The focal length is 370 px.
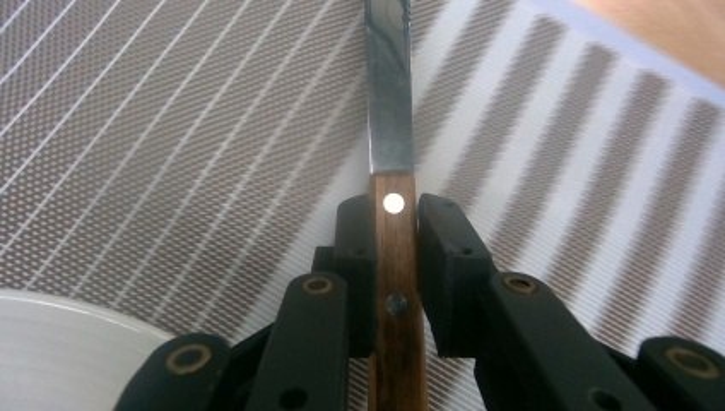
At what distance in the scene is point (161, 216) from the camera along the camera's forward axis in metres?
0.123

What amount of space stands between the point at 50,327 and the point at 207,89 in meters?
0.086

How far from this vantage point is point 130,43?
13.4 centimetres

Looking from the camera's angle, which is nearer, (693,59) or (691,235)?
(691,235)

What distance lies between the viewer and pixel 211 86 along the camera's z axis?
0.436ft

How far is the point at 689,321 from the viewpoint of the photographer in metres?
0.129

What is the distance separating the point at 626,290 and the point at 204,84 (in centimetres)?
16.6

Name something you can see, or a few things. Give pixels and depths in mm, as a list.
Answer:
- striped mat (170, 154): 127 mm
- knife (392, 129): 96 mm

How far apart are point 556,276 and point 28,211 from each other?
0.584 feet

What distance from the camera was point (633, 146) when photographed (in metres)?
0.140

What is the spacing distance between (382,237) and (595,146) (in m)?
0.100

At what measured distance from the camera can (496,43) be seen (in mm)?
144

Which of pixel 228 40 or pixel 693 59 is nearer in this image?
pixel 228 40

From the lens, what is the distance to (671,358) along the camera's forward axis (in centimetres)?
5.5

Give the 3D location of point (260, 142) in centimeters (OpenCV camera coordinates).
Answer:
(-3.5, -2.2, 13.0)

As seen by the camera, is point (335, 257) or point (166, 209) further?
point (166, 209)

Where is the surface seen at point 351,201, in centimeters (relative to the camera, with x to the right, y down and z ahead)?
(-0.3, -0.1, 9.7)

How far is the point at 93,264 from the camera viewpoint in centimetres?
11.9
